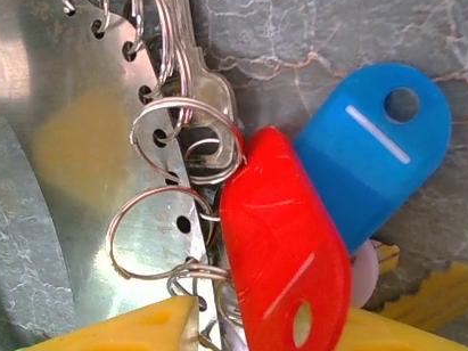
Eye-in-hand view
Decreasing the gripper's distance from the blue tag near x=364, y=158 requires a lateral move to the right.
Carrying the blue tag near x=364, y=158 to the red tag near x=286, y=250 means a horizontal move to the left in the frame.
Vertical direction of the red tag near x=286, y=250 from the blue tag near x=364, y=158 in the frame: down
